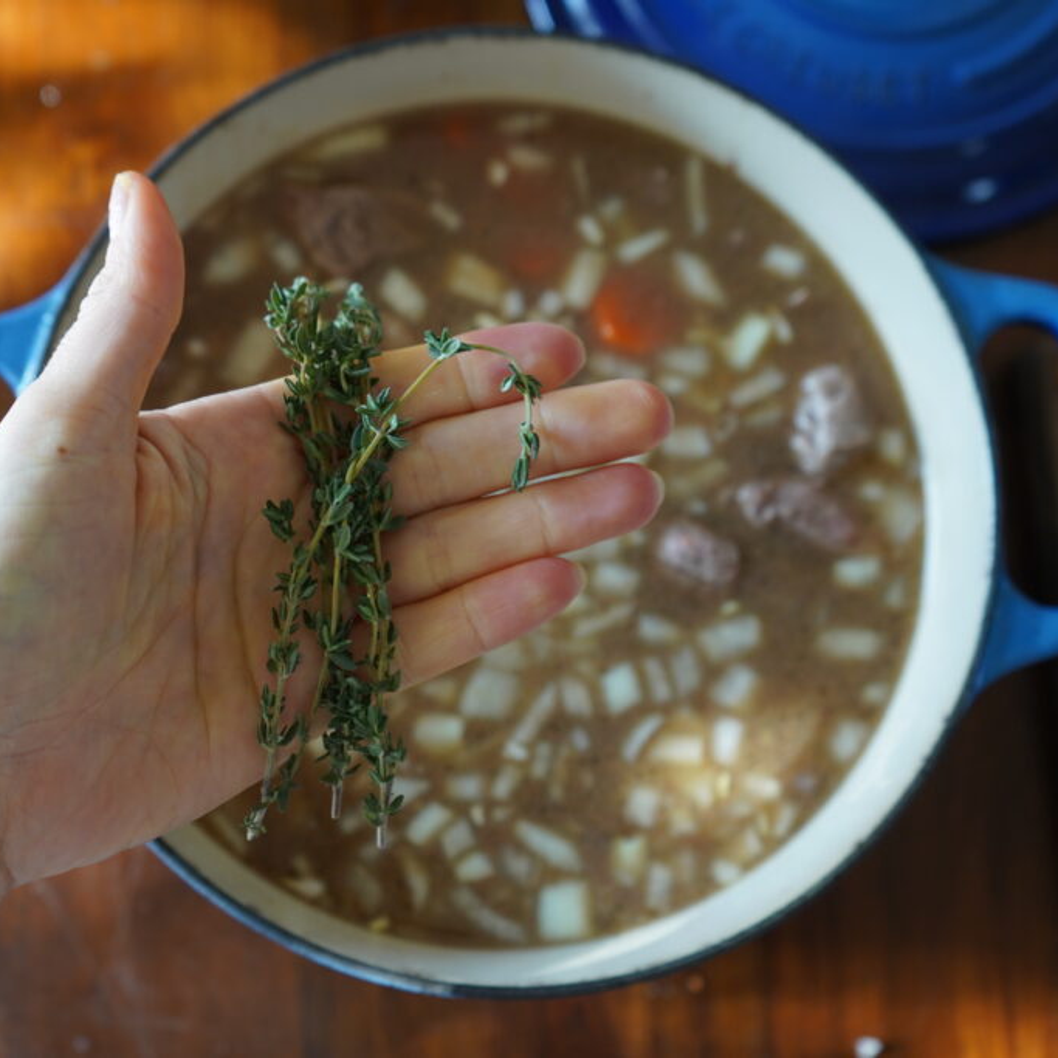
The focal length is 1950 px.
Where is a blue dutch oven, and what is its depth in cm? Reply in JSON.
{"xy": [905, 326], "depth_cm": 48.0}
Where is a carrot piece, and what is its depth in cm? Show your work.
Pixel: (632, 315)
Opposite edges: (601, 287), (665, 344)
Size in the image = √((665 − 601)² + (344 − 287)²) = 86 px
Actual size ≈ 2.2 cm
Depth = focal length × actual size ÷ size in the image = 1950 × 2.2 ÷ 86 = 49.9 cm
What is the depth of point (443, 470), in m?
0.44
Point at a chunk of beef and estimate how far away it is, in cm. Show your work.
Pixel: (353, 225)
Opposite edges: (290, 222), (429, 226)
Size in the image = √((429 − 290)² + (226 − 222)²) = 139 px
Actual size ≈ 3.5 cm
Depth = focal length × actual size ÷ size in the image = 1950 × 3.5 ÷ 139 = 49.1 cm
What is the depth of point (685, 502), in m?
0.48
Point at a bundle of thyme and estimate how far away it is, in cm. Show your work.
Pixel: (344, 544)
Opposite edges: (335, 815), (360, 287)
Size in the image = √((360 − 335)² + (815 − 287)²) = 529 px
Actual size ≈ 11.3 cm
Depth = focal length × actual size ÷ size in the image = 1950 × 11.3 ÷ 529 = 41.7 cm
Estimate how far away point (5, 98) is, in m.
0.51
